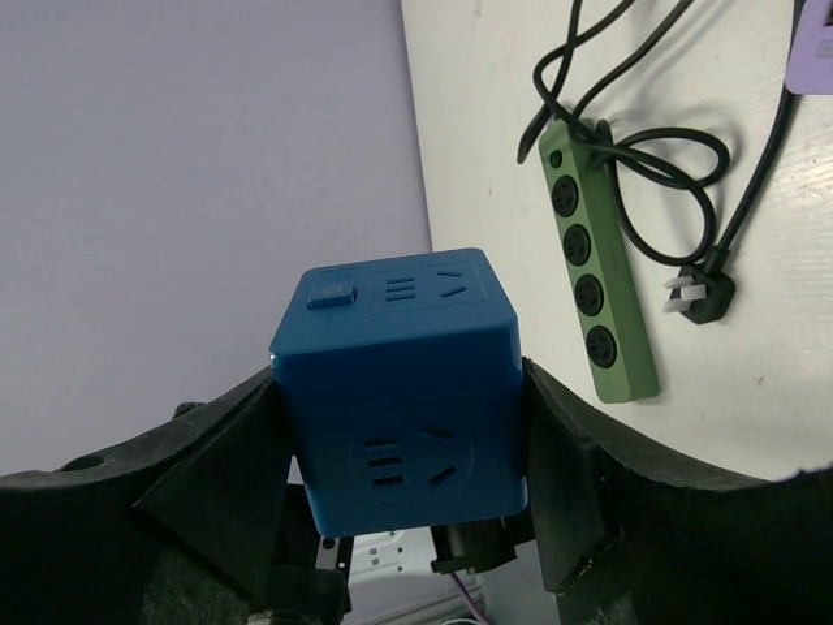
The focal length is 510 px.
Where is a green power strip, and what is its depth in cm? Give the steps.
Pixel: (612, 319)
Opposite edges: (568, 267), (625, 254)
Apparent size = sqrt((625 - 568)**2 + (267 - 254)**2) = 58 px
Actual size ~ 4.9 cm
Distance from the camera = focal length * actual size / apparent size = 510 * 4.9 / 58 = 43.1 cm
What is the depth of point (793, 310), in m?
0.303
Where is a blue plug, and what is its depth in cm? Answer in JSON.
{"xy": [395, 350], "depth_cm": 11.6}
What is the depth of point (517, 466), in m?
0.131
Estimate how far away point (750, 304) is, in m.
0.329
